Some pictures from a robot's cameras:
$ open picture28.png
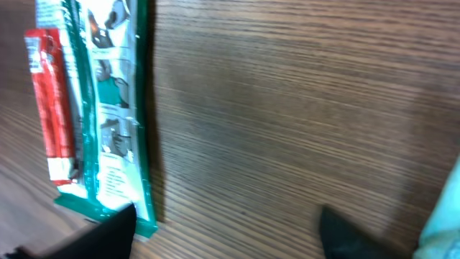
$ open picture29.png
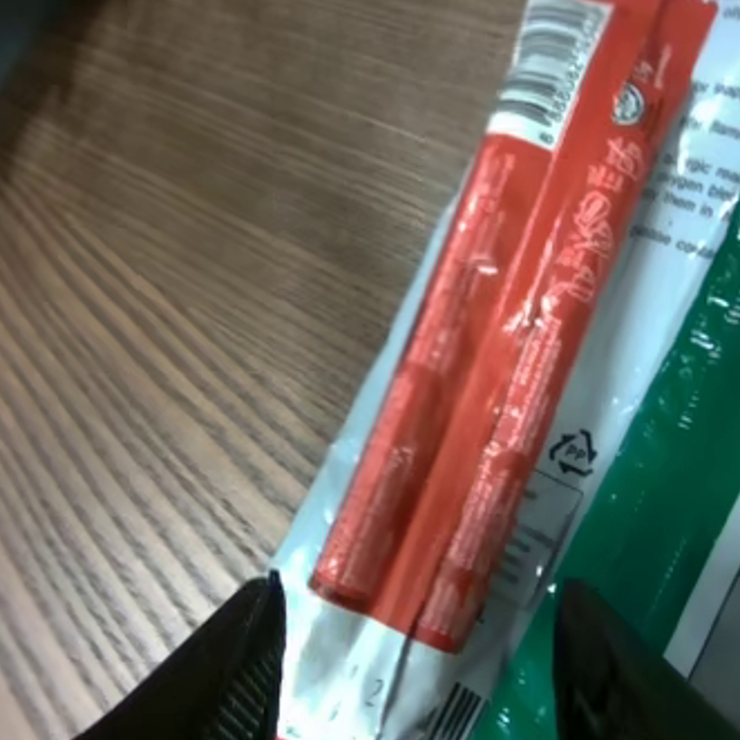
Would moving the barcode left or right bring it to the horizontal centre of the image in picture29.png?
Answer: left
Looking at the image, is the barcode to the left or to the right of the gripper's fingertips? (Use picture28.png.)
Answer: left
